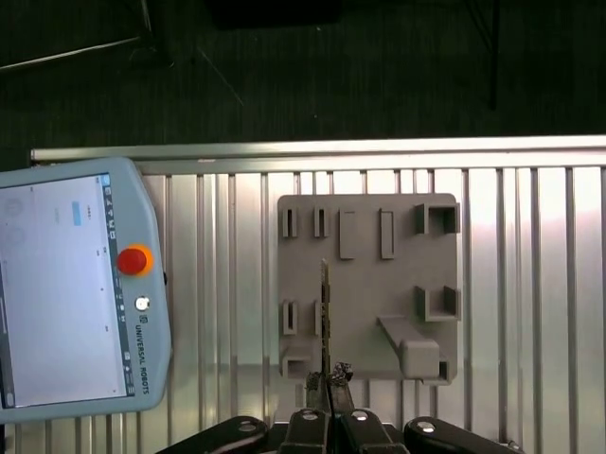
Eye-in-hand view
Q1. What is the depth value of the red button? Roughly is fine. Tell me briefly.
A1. From where the picture was taken, the red button is about 407 mm away.

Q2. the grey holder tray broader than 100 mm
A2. Yes.

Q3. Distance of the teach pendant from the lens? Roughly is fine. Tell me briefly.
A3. The teach pendant sits 434 mm from the camera.

